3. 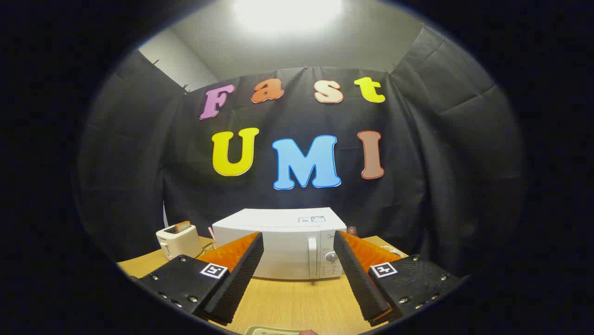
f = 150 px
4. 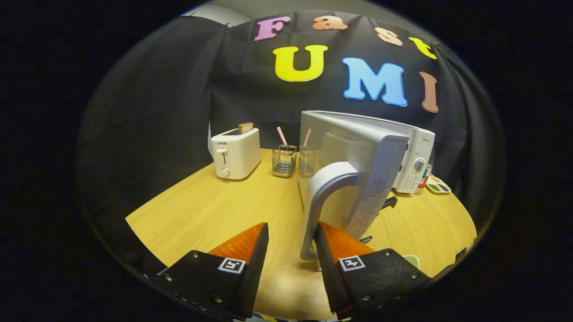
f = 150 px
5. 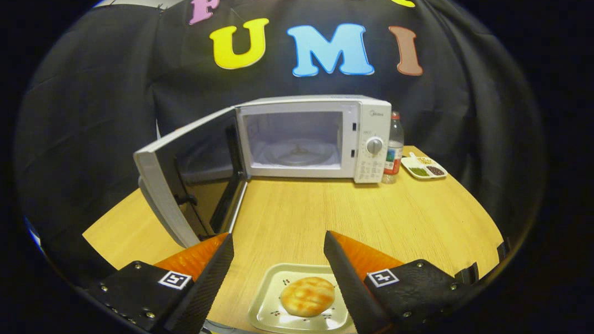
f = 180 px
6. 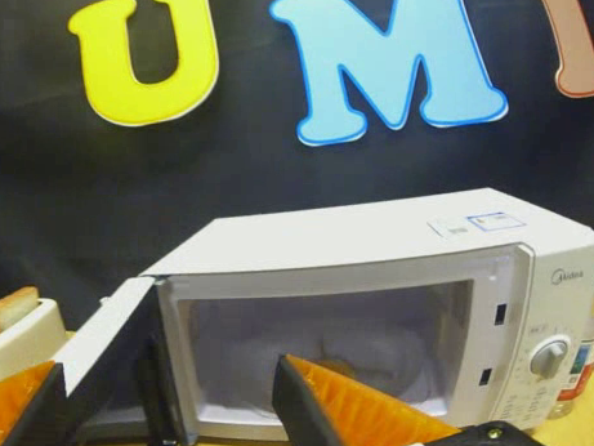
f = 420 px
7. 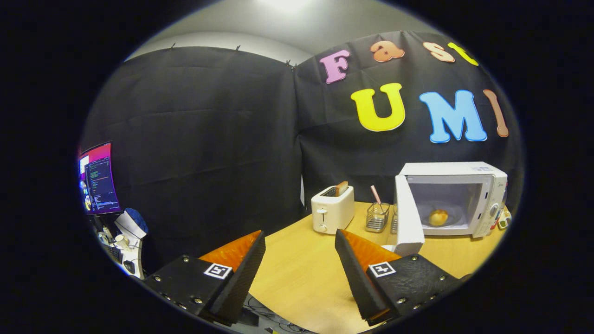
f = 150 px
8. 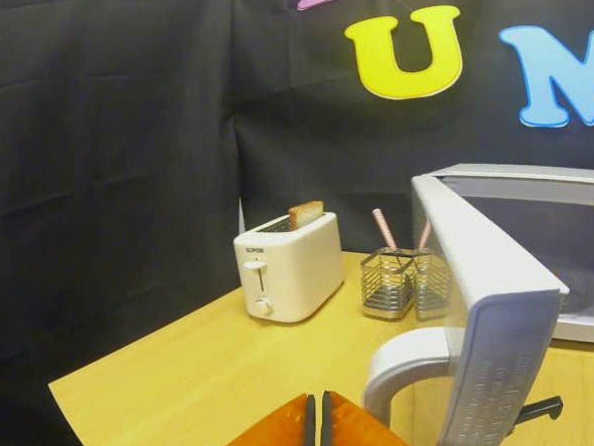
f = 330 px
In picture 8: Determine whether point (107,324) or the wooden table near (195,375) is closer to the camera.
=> The wooden table near (195,375).
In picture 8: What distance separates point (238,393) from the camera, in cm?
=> 34.9 centimetres.
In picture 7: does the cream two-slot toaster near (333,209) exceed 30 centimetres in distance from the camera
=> Yes.
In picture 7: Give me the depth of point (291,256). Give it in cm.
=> 41.1 centimetres.
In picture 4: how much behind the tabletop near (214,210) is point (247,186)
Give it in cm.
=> 12.2 centimetres.
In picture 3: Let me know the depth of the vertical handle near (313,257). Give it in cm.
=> 34.7 centimetres.
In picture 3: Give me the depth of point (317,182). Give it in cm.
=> 76.1 centimetres.
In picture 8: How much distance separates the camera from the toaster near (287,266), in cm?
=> 49.5 centimetres.
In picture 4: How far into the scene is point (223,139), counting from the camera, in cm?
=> 41.3 centimetres.
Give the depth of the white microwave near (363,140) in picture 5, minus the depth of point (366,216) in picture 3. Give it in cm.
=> -31.2 centimetres.
